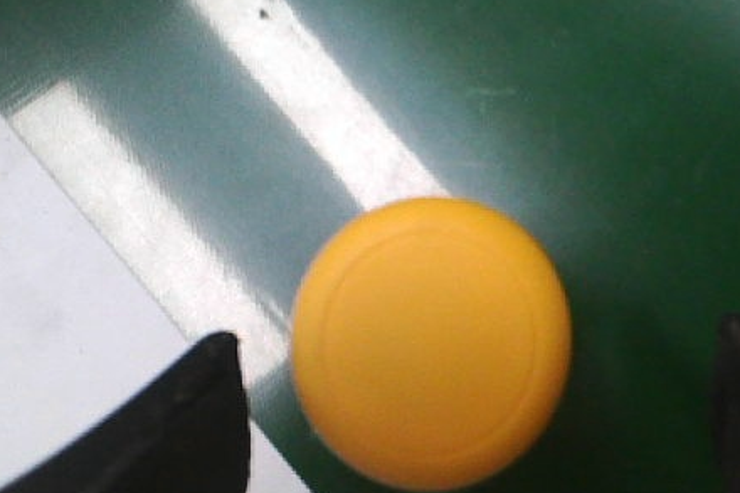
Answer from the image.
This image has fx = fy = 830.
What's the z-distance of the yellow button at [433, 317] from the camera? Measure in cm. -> 11.7
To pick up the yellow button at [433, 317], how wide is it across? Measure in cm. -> 4.0
